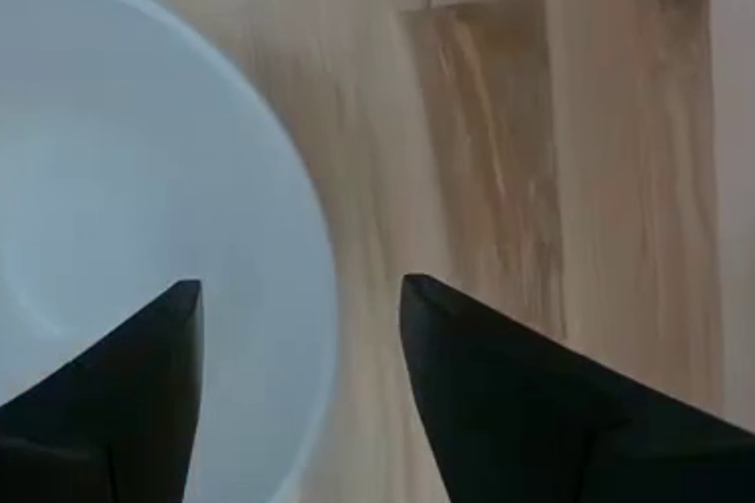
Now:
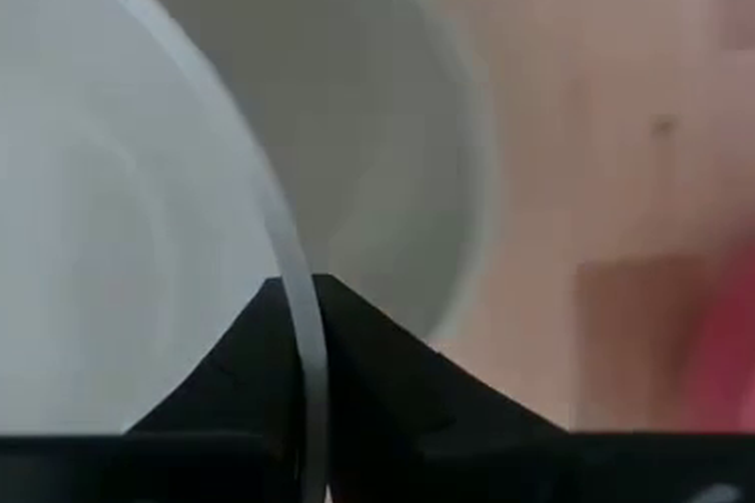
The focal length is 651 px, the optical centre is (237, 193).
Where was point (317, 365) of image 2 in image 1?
on the gripper
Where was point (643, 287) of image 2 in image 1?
out of view
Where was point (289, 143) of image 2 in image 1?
out of view
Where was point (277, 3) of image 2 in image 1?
out of view
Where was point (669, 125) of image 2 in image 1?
out of view
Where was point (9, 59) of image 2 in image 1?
out of view
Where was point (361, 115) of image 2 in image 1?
out of view
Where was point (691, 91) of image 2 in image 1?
out of view
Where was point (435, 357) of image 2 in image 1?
on the gripper
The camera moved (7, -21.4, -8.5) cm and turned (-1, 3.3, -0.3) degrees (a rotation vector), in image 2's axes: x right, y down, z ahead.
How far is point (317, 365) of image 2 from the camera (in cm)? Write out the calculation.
Match in image 1: it moves with the camera, so can't triangulate
Depth ~ 8.4 cm
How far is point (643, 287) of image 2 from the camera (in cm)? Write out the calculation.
Match in image 1: out of view, so can't triangulate
Depth ~ 24.2 cm
